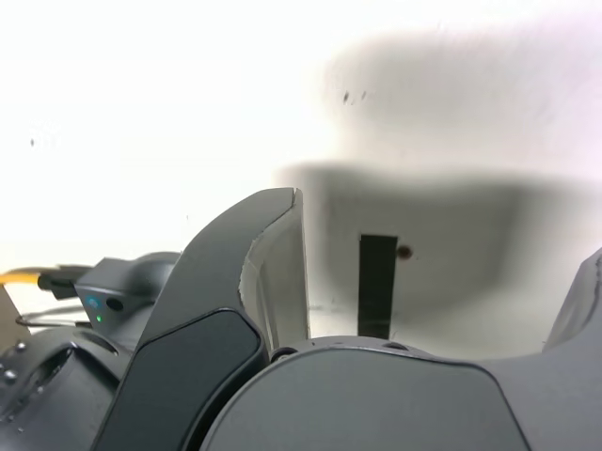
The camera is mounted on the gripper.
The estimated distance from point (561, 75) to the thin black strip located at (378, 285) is 12.9 cm.
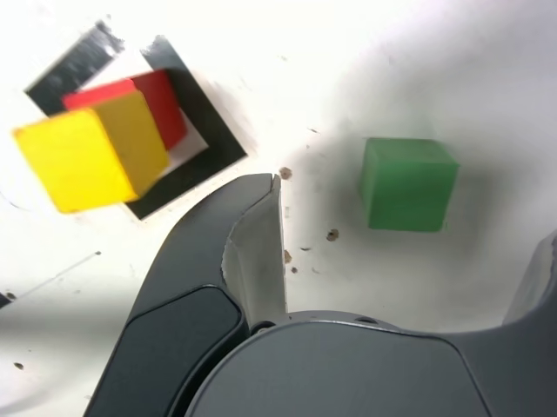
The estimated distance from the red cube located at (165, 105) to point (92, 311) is 21.3 cm.
